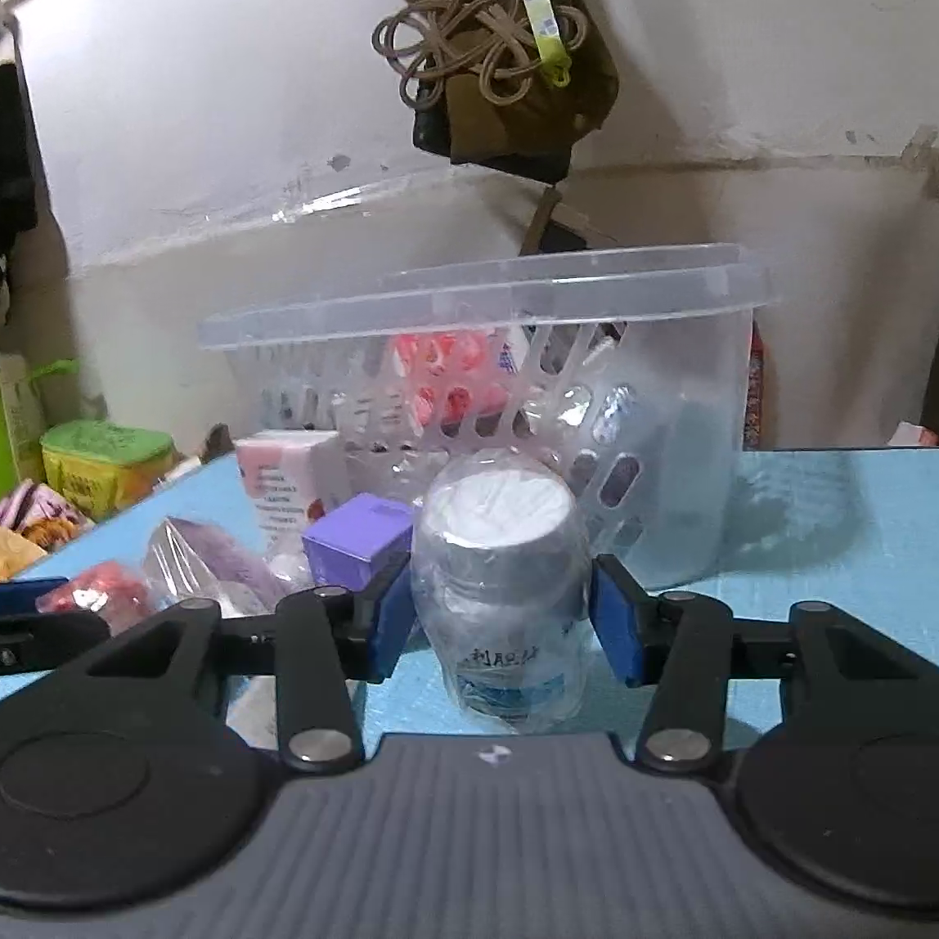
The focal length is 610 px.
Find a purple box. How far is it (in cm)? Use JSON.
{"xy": [354, 538], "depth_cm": 21.1}
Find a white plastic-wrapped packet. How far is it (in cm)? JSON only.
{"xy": [500, 549], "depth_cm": 11.4}
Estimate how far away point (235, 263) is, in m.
0.97
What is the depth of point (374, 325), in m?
0.22
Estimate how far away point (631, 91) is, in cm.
88.3
